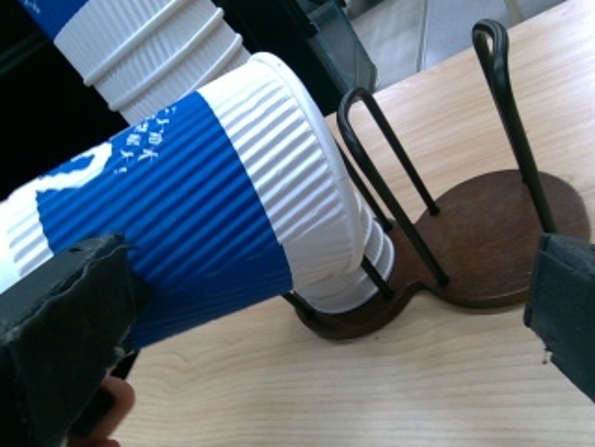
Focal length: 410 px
Question: For this photo, is point (51,416) or point (224,280) closer to the camera?
Answer: point (51,416)

Question: is point (58,287) further away than 15 centimetres from cam
Yes or no?
Answer: no

Question: distance from point (51,416) to point (307,319)?
Answer: about 25.2 centimetres

Question: Which is closest to the camera between point (408,306) and point (60,230)?
Answer: point (60,230)

Question: Let me know the depth of point (307,319).
Answer: about 30.6 centimetres

Question: How far from the camera would you say point (41,362) is?
Answer: about 6.0 centimetres

Question: dist point (224,280) to point (60,230)?
Answer: about 4.4 centimetres

